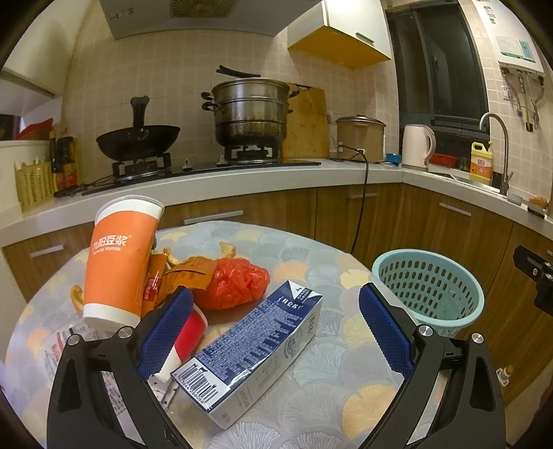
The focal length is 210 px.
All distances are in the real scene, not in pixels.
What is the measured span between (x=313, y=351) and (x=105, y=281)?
190mm

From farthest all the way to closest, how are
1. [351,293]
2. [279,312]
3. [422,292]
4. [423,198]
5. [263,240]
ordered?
[423,198] > [422,292] > [263,240] > [351,293] > [279,312]

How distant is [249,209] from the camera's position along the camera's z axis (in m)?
0.518

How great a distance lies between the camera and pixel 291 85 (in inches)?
38.45

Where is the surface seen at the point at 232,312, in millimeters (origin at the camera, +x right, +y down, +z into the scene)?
(-49, 93, 221)

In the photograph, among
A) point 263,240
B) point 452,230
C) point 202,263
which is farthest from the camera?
point 452,230

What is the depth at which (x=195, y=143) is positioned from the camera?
0.900 meters

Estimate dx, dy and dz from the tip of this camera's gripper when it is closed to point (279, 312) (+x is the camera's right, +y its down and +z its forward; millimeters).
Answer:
(3, 30, 27)

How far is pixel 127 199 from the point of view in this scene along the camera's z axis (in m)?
0.168

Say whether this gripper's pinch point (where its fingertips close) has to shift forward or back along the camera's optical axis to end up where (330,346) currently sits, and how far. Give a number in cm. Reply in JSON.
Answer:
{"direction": "forward", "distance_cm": 4.8}

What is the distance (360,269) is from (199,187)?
1.170ft

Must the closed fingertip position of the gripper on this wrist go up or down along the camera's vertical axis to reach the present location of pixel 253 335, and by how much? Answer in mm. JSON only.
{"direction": "down", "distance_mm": 40}

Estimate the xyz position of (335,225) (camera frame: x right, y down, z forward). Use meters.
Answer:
(0.191, -0.010, 0.674)

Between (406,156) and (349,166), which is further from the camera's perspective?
(406,156)

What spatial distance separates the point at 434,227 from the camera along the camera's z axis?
2.167 ft

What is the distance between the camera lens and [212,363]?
4.28 inches

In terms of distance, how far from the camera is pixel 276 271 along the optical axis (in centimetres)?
29.6

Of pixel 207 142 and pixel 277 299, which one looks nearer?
pixel 277 299

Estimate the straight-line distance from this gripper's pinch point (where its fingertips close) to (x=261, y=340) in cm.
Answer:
4.3

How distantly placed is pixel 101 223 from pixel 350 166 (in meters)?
0.715

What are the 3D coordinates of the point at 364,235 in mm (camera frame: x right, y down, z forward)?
(338, 25, 769)

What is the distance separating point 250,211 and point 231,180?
3.80 inches

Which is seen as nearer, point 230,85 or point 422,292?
point 422,292

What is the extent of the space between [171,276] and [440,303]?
0.583 metres

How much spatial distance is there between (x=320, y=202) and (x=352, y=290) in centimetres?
39.3

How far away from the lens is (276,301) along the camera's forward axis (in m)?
0.169

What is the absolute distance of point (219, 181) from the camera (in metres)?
0.453
